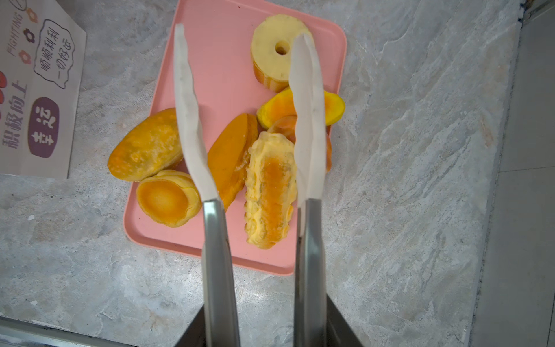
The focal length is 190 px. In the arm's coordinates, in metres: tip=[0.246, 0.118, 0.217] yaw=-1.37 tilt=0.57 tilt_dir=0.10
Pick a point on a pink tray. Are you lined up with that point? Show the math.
Pink tray: at (220, 23)
Where the gripper would land: (257, 241)
Error right in the image ≈ -0.057 m
Error up in the image ≈ 0.313 m
Image right, in the arm's axes = (cos(yaw), sin(yaw)) = (cos(-1.37), sin(-1.37)) = (0.199, -0.980)
Image up, in the arm's axes = (-sin(yaw), cos(yaw)) = (0.980, 0.199)
Move = error right · image right + error up · image up = -0.057 · (0.199, -0.980) + 0.313 · (0.980, 0.199) = (0.295, 0.118) m
New position = tip + move = (0.246, 0.118) + (0.295, 0.118) = (0.541, 0.236) m
Distance to move = √(0.295² + 0.118²) = 0.318 m
Lined up (within 0.02 m)? 0.318 ≥ 0.02, so no
